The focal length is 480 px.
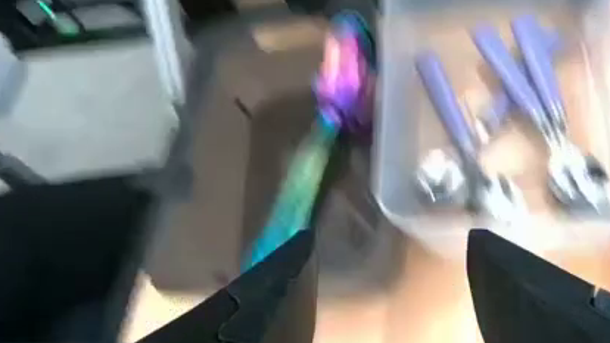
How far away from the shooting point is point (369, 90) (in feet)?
1.12

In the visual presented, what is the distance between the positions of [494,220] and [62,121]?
159.2 centimetres

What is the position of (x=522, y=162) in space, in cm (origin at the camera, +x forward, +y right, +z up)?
(30.3, 14.5, 0.6)

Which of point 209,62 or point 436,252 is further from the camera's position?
point 209,62

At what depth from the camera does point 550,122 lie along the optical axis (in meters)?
0.30

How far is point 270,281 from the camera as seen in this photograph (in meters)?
0.08

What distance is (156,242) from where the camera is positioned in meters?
0.39

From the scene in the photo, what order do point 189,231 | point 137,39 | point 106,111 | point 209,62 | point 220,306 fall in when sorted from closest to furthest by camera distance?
1. point 220,306
2. point 189,231
3. point 209,62
4. point 137,39
5. point 106,111

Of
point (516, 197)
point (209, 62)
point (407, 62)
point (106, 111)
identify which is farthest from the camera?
point (106, 111)

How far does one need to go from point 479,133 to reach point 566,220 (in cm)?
8.3

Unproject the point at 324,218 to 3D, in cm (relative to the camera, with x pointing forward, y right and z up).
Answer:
(34.2, 1.5, -3.4)

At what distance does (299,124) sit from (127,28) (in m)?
0.25

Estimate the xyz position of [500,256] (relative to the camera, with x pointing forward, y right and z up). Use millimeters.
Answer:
(87, 37, -16)

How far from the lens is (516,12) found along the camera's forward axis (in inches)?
13.62

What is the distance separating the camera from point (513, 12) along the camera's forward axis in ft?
1.14

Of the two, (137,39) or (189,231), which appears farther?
(137,39)

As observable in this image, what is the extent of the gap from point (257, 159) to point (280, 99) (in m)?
0.06

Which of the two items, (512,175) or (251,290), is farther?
(512,175)

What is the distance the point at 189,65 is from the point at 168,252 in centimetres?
16.7

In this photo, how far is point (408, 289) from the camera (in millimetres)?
298

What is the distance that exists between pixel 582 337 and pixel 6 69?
772 mm

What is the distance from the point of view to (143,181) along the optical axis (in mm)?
420

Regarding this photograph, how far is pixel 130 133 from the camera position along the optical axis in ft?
4.75
